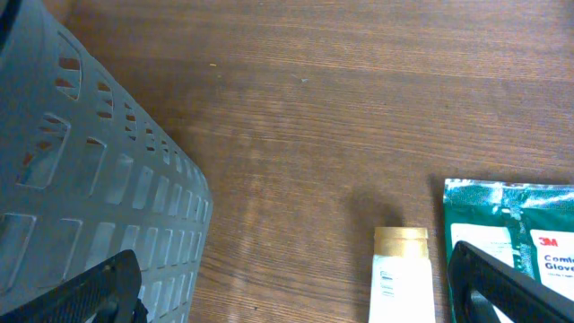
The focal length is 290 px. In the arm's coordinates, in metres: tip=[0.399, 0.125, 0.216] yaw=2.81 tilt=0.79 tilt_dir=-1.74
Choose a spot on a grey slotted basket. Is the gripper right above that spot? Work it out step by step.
Grey slotted basket: at (104, 191)
Where the gripper would land: (320, 261)
Gap right in the image ≈ -0.099 m
Gap up in the image ≈ 0.033 m
Image right, in the arm's axes = (cos(yaw), sin(yaw)) = (cos(2.81), sin(2.81)) = (-0.946, 0.326)
Image up, in the arm's axes = (-sin(yaw), cos(yaw)) = (-0.326, -0.946)
Move = gap right · image right + gap up · image up = -0.099 · (-0.946, 0.326) + 0.033 · (-0.326, -0.946) = (0.083, -0.063) m
Target = tip + move = (0.399, 0.125) + (0.083, -0.063) = (0.482, 0.062) m
Length of the move = √(0.083² + (-0.063)²) = 0.104 m
Lined up (within 0.02 m)? 0.104 ≥ 0.02, so no
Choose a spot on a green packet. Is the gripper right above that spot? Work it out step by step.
Green packet: at (511, 218)
Where the gripper would land: (320, 261)
Gap right in the image ≈ 0.185 m
Gap up in the image ≈ 0.039 m
Image right, in the arm's axes = (cos(yaw), sin(yaw)) = (cos(2.81), sin(2.81)) = (-0.946, 0.326)
Image up, in the arm's axes = (-sin(yaw), cos(yaw)) = (-0.326, -0.946)
Move = gap right · image right + gap up · image up = 0.185 · (-0.946, 0.326) + 0.039 · (-0.326, -0.946) = (-0.188, 0.023) m
Target = tip + move = (0.399, 0.125) + (-0.188, 0.023) = (0.211, 0.148) m
Length of the move = √((-0.188)² + 0.023²) = 0.189 m
Lined up (within 0.02 m)? 0.189 ≥ 0.02, so no
